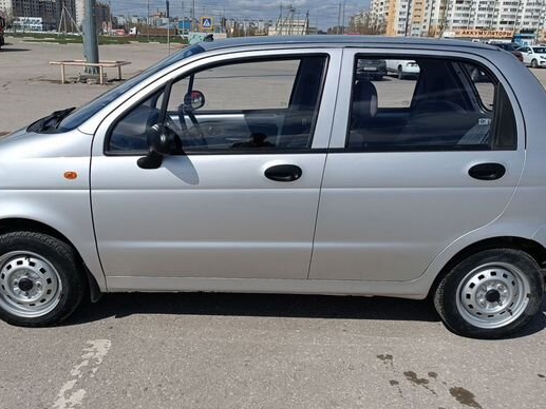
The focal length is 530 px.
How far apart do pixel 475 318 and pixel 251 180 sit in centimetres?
174

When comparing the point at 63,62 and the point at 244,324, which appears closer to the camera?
the point at 244,324

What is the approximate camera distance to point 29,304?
343 centimetres

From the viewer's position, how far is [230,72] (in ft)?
10.9

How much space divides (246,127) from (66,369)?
1832 millimetres

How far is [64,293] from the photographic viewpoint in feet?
11.1

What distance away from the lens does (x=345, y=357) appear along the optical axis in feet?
10.7

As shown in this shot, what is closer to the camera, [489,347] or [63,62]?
[489,347]

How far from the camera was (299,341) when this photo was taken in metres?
3.43

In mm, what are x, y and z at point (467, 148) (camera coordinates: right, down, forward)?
(1163, -340, 3223)

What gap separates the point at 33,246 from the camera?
3.27 metres

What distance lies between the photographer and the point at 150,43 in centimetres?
6666

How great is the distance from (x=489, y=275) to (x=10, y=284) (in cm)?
310

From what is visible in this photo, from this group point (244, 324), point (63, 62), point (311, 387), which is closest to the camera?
point (311, 387)

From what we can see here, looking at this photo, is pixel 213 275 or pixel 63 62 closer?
pixel 213 275

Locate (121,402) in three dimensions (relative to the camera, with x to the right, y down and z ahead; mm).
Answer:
(-805, 1054, 2791)

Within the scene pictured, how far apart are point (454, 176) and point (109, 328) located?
2.40 metres

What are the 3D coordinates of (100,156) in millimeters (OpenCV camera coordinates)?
(-1034, -289, 3128)

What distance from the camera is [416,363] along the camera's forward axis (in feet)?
10.6

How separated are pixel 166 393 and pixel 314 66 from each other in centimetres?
209

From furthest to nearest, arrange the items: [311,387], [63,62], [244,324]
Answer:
[63,62], [244,324], [311,387]

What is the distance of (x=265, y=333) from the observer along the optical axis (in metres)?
3.50

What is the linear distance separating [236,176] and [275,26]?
33.6 metres
